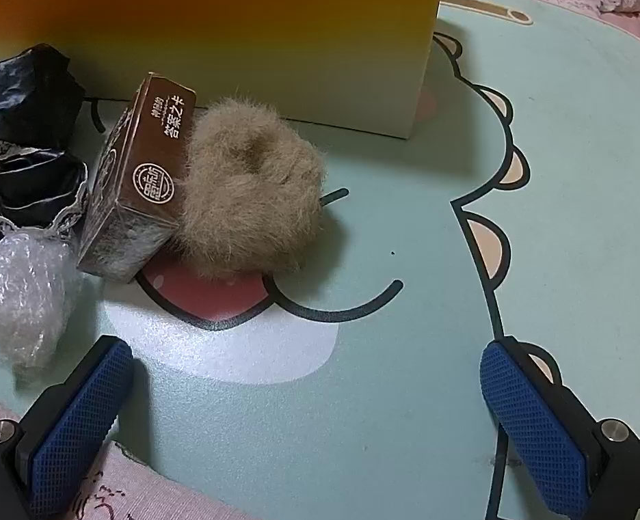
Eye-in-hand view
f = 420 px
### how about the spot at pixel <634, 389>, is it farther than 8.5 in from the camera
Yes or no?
No

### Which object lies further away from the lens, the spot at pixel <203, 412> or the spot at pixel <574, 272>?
The spot at pixel <574, 272>

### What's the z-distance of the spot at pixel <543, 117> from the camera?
Roughly 6.6 in

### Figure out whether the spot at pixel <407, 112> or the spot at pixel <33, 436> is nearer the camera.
The spot at pixel <33, 436>

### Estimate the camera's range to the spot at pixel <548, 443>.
Roughly 2.8 in

